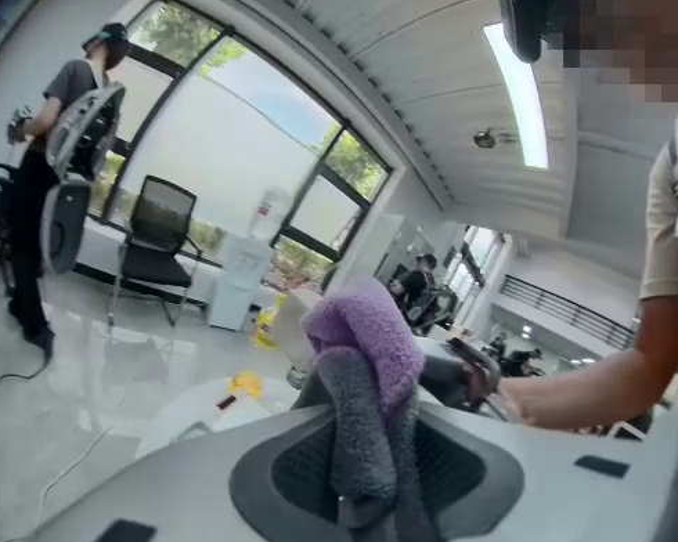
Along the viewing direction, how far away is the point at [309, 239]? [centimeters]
268.3
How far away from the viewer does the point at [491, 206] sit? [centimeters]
267.9
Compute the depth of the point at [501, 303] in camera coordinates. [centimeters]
623.7
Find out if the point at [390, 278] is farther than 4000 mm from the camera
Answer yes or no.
No.
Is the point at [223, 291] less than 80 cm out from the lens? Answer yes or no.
No.
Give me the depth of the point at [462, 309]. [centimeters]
609.6
